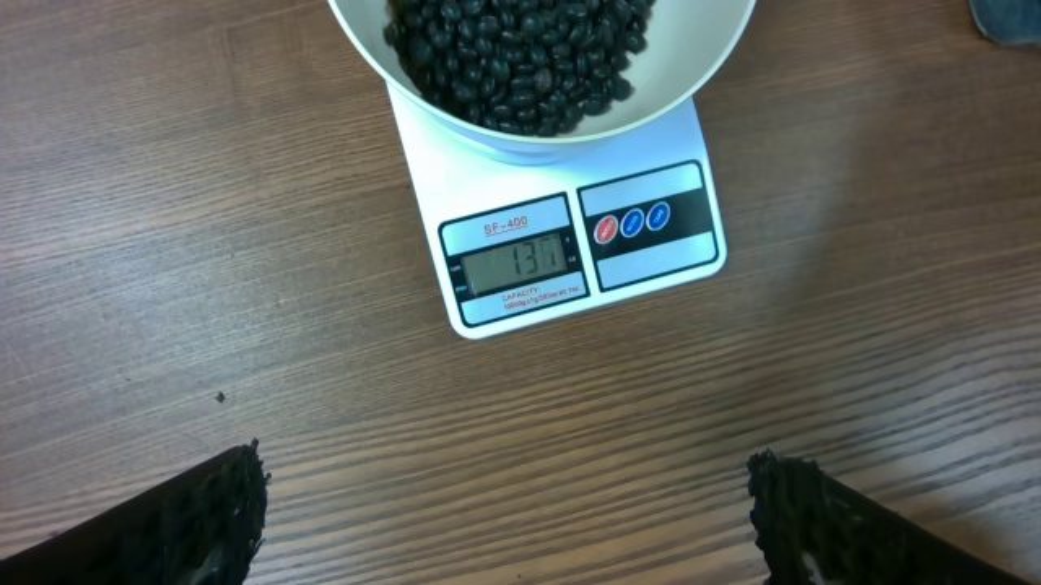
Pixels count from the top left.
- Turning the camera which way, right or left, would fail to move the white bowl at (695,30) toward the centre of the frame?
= left
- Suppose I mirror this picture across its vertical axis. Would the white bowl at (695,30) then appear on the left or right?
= left
